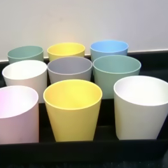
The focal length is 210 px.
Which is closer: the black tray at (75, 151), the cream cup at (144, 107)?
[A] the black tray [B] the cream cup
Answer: [B] the cream cup
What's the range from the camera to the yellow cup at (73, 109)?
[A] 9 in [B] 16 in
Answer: [A] 9 in
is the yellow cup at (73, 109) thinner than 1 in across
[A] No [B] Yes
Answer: [A] No
